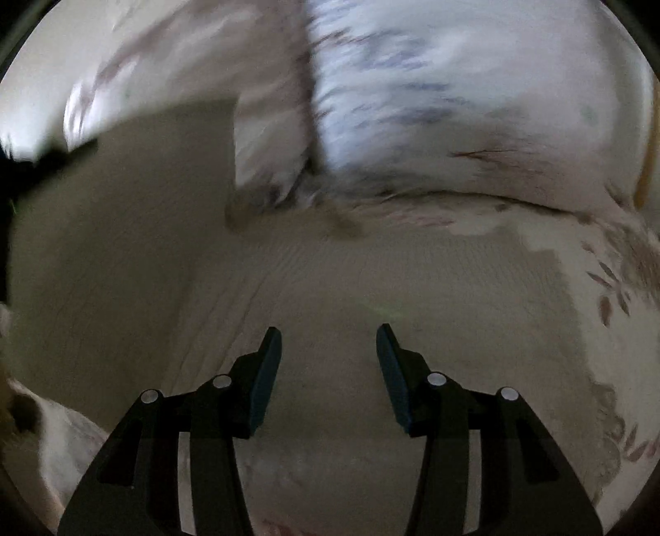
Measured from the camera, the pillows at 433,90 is 17.4 cm away.
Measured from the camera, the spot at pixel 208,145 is 23.3 cm away.
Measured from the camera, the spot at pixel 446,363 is 13.4 cm away.
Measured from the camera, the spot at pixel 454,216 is 23.6 cm away.
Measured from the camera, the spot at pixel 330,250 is 22.1 cm away.
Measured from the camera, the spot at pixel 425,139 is 20.8 cm away.
